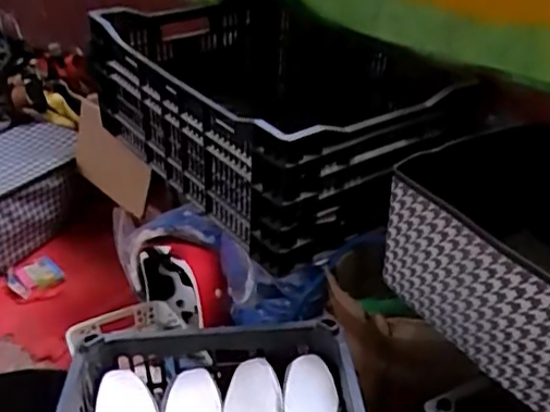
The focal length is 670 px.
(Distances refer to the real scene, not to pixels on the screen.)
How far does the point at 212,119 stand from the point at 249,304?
1.006ft

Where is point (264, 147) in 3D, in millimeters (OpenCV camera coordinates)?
(-14, -76, 870)

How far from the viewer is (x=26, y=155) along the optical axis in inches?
68.21

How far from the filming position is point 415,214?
0.798m

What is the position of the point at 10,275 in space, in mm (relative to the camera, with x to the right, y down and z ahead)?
(-595, 157, 1515)

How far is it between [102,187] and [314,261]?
0.807m

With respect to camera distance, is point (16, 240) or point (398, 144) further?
point (16, 240)

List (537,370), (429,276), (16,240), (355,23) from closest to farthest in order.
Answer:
(537,370)
(429,276)
(355,23)
(16,240)

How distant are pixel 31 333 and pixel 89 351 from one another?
0.528m

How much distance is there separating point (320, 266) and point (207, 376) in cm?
24.4

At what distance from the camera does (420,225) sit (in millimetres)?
800

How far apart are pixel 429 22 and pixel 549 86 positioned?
24.5cm

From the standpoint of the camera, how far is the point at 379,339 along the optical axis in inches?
34.86

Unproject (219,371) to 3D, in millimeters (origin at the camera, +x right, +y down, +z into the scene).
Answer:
(-74, 221, 890)

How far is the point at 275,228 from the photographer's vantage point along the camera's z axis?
0.924 m

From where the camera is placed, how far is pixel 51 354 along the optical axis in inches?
49.77

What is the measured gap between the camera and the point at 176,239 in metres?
1.245

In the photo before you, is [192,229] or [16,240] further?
[16,240]

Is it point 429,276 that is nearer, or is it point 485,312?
point 485,312

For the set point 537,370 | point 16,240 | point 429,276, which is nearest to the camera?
point 537,370

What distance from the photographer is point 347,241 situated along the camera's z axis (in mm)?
1014

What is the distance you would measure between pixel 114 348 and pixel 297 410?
0.824ft

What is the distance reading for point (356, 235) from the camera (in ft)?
3.362
